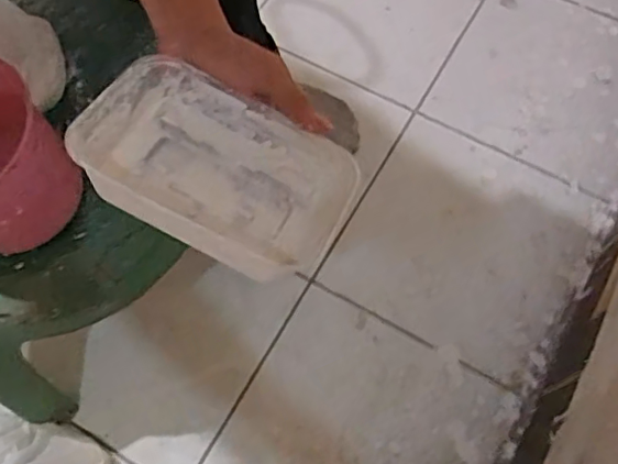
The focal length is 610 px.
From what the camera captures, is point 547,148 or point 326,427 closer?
point 326,427

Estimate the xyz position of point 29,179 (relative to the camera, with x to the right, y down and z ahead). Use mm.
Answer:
(-227, -42, 500)

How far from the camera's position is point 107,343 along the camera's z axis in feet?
2.574

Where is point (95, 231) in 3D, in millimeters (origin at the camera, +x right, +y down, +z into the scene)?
(-197, 0, 567)

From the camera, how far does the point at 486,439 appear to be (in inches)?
28.99

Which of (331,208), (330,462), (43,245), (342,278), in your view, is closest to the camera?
(331,208)

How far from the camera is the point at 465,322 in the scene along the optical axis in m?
0.787

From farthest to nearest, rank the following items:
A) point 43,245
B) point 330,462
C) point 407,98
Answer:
point 407,98
point 330,462
point 43,245

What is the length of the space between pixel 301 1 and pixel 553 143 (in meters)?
0.459

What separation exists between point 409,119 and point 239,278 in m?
0.346

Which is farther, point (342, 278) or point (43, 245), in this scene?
point (342, 278)

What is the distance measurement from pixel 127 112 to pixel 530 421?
1.957ft

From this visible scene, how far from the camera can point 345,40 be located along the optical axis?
38.50 inches

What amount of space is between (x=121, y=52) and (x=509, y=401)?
603 millimetres

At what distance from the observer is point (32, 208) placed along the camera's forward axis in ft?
1.672

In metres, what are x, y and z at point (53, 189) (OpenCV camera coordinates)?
(-0.221, -0.037, 0.530)

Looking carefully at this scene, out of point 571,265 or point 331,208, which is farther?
point 571,265

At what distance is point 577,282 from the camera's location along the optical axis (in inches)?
31.32

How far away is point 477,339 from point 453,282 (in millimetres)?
80

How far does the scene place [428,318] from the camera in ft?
2.586

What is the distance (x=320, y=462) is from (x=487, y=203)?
16.15 inches

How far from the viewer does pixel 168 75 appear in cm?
43.7

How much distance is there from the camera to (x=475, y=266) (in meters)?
0.820
